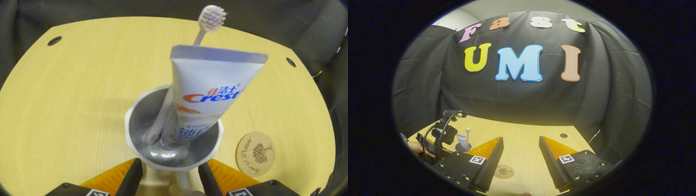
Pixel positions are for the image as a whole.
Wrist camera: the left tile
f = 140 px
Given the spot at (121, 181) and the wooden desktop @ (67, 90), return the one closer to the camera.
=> the spot at (121, 181)
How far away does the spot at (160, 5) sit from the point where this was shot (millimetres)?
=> 405 mm
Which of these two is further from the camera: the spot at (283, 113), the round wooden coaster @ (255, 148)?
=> the spot at (283, 113)
